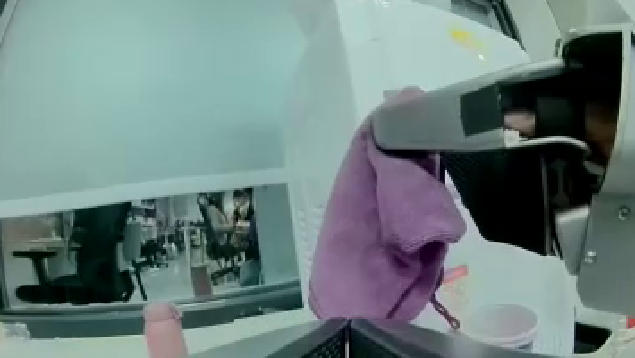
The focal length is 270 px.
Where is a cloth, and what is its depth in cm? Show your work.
Pixel: (394, 219)
Opposite edges: (326, 209), (440, 266)
Size in the image = √((440 − 326)² + (266 − 209)²) = 127 px
Actual size ≈ 7.5 cm
Distance from the camera = focal length × actual size / size in the image = 270 × 7.5 / 127 = 15.9 cm
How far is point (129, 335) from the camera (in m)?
0.551
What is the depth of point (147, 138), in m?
0.703
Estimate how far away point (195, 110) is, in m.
0.766
